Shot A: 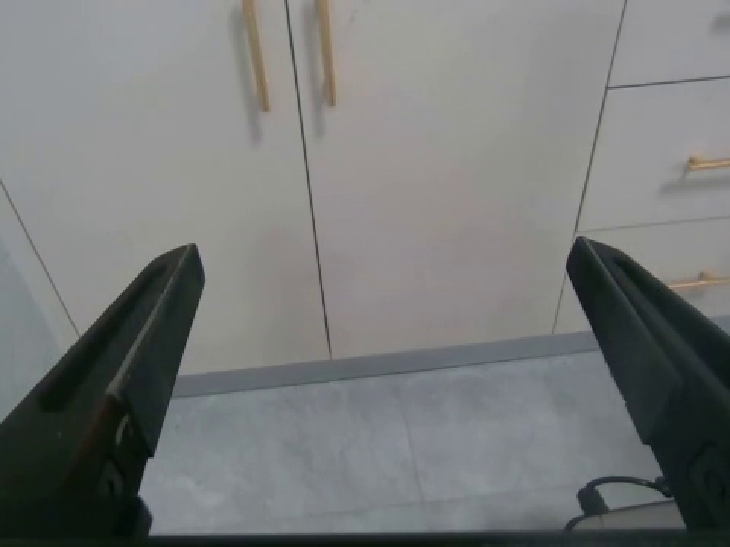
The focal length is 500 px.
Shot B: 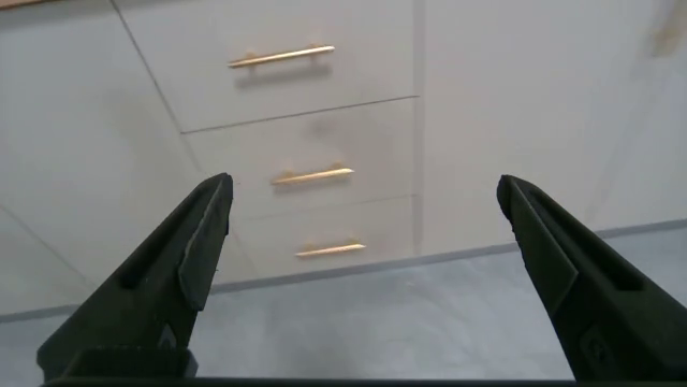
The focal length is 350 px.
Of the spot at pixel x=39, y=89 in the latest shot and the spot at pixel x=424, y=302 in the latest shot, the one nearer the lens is the spot at pixel x=39, y=89 in the latest shot.
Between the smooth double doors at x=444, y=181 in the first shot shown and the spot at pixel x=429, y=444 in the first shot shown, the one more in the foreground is the smooth double doors at x=444, y=181 in the first shot shown.
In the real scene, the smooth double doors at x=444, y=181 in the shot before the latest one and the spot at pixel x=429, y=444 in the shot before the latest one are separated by 48 cm, point to point.
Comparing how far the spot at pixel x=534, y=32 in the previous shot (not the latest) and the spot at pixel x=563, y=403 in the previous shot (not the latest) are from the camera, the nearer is the spot at pixel x=534, y=32 in the previous shot (not the latest).
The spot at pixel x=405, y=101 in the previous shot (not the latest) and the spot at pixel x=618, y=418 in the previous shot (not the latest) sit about 71 cm from each other.
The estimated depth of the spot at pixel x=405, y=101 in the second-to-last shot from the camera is 66 cm.
